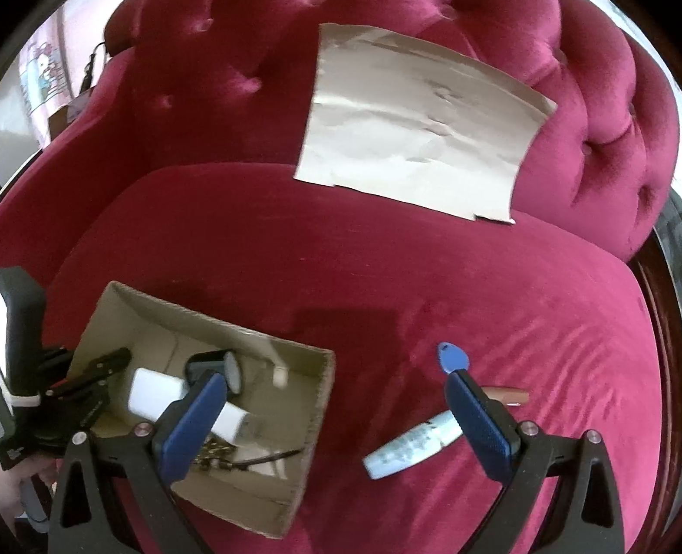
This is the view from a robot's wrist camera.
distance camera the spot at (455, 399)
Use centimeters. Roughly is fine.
I'd estimate 10 centimeters.
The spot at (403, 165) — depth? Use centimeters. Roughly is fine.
It's about 34 centimeters away.
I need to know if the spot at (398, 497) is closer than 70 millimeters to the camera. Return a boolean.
false
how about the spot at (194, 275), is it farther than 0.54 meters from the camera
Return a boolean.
false
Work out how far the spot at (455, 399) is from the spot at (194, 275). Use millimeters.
Straight line: 271 millimeters.
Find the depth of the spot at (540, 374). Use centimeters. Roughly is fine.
I'd estimate 20 centimeters.
